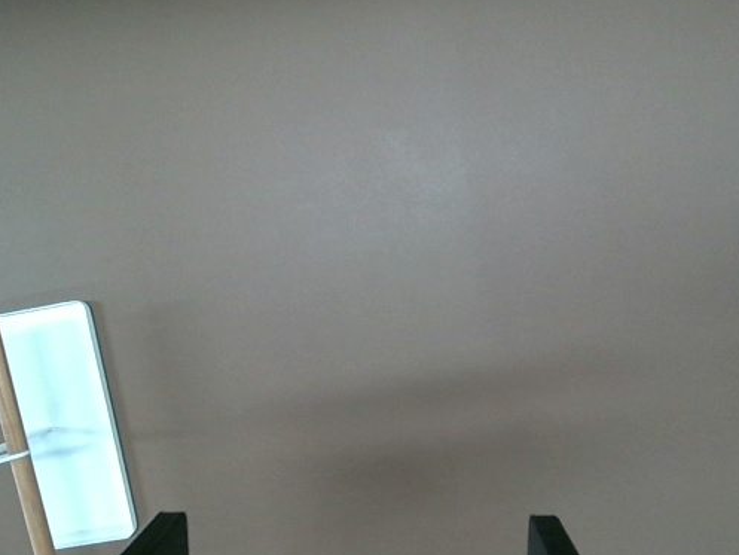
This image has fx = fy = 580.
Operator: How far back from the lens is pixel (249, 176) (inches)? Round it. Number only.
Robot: 22
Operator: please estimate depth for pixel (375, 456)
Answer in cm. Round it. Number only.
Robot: 55
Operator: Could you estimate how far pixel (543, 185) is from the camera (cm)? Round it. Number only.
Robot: 52
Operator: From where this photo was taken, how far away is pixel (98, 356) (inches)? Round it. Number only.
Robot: 23
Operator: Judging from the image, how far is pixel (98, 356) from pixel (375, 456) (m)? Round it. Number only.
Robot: 0.29
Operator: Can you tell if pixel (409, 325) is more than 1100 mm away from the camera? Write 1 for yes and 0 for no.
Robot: 0
